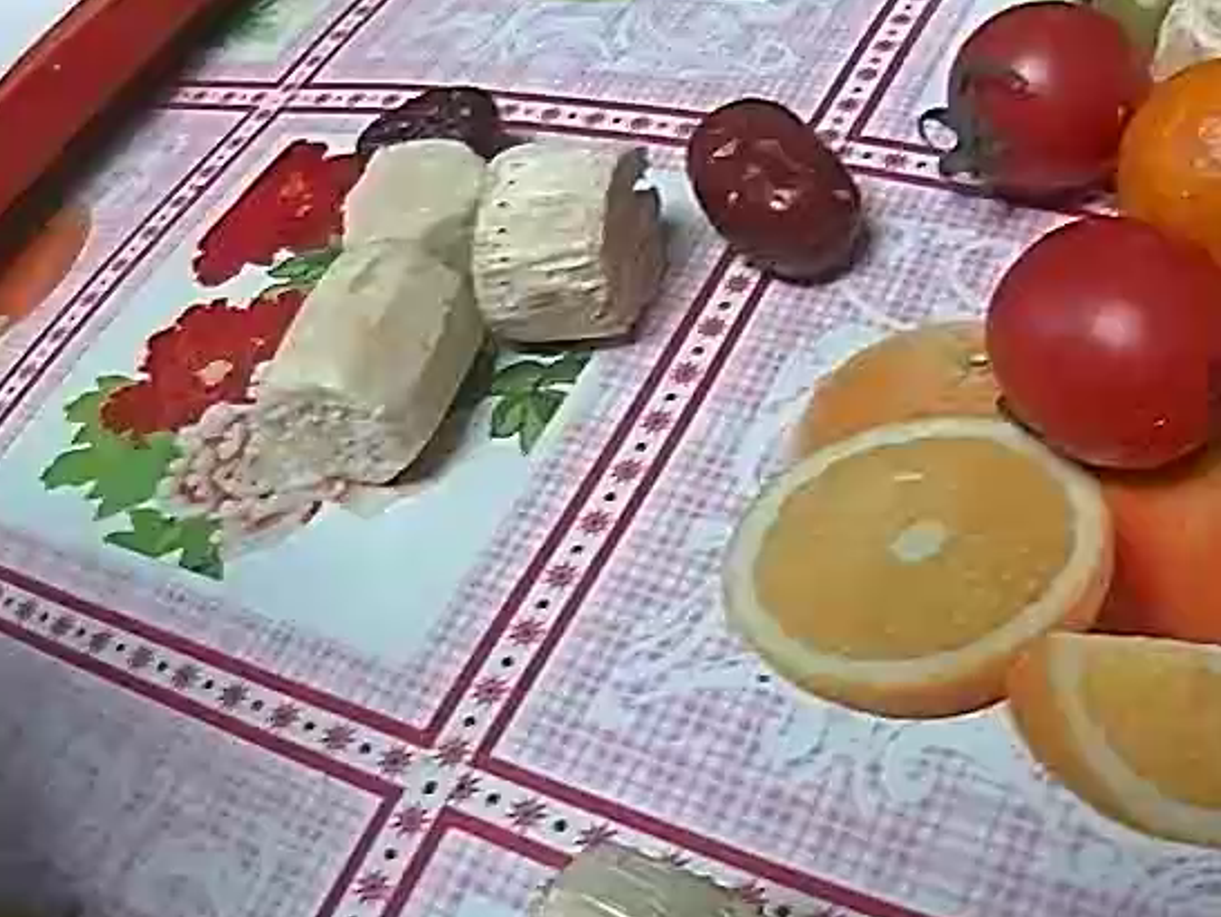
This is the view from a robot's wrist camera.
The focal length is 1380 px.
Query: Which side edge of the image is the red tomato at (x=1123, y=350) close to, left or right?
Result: right
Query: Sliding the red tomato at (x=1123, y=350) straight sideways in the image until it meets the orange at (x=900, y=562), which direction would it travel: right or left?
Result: left
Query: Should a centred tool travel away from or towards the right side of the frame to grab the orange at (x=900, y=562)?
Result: towards
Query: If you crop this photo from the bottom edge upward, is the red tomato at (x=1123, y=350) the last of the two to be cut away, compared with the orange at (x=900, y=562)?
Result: yes
